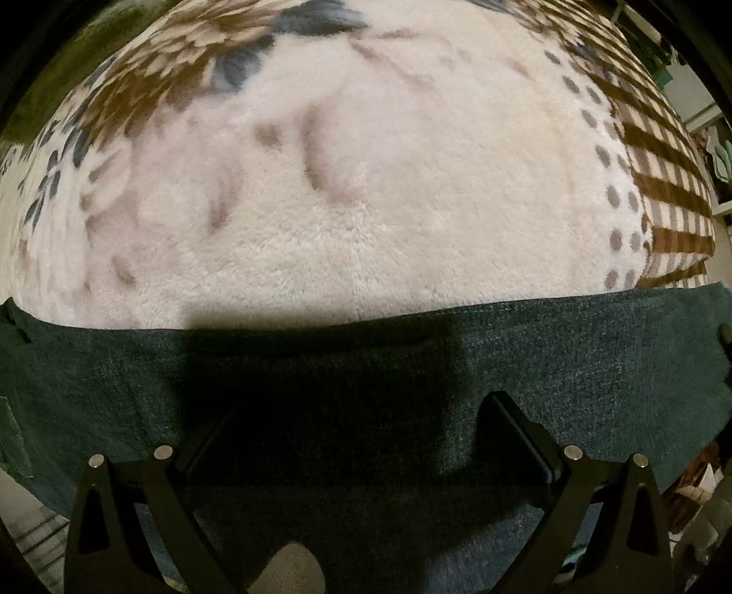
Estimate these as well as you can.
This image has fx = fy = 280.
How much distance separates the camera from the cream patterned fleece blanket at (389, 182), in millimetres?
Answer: 79 millimeters
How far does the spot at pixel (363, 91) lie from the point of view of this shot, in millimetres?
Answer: 73 millimeters
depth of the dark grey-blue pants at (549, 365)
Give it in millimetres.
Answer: 91 millimeters
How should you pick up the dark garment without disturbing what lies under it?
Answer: Pinch a fold of the denim gently and lift it straight up, taking care not to grab the fleece beneath.
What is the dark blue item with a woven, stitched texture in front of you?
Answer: It looks like a piece of denim clothing, probably a pair of jeans.
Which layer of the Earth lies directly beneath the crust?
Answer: The mantle
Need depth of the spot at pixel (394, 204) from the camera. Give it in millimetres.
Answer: 80 millimeters
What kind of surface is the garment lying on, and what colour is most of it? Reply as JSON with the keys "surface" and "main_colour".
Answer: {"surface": "soft fleecy blanket", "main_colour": "cream"}
